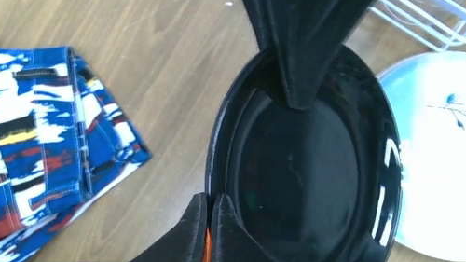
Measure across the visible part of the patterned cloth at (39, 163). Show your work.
Real span ≈ 22.4 cm
Edge pixels: (39, 48), (39, 249)
Apparent span = 249 − 48 = 201 px
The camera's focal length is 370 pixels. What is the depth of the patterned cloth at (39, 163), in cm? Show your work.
Depth = focal length × real span ÷ apparent span = 370 × 22.4 ÷ 201 = 41.2 cm
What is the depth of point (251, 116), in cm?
17.0
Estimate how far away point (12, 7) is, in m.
0.451
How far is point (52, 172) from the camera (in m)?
0.393
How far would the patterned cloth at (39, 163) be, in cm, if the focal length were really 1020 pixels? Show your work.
Depth = focal length × real span ÷ apparent span = 1020 × 22.4 ÷ 201 = 113.7 cm
